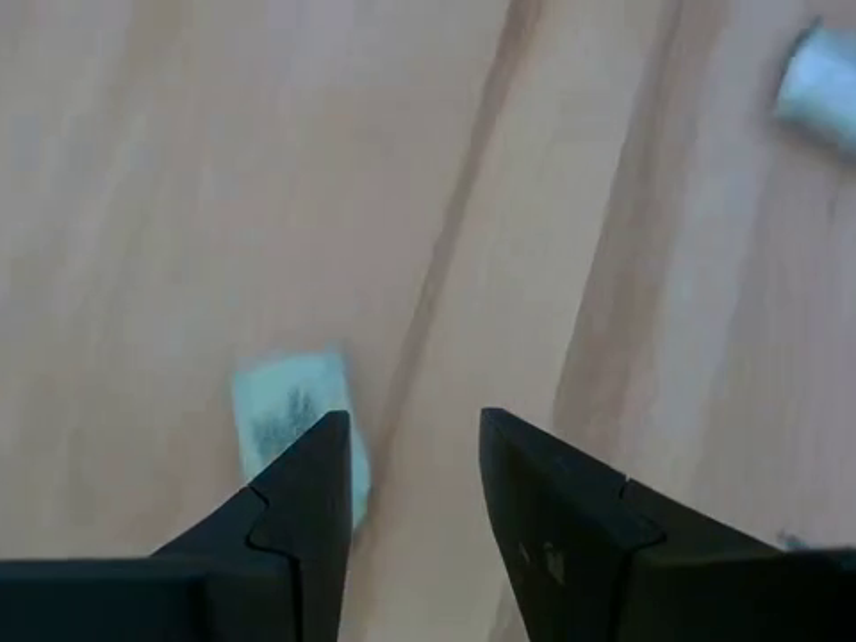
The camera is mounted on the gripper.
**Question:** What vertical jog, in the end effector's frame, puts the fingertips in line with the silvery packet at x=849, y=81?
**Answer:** It's 0.067 m up.

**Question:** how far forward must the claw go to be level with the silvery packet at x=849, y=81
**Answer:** About 0.095 m.

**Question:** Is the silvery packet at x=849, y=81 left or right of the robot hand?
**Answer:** The answer is right.

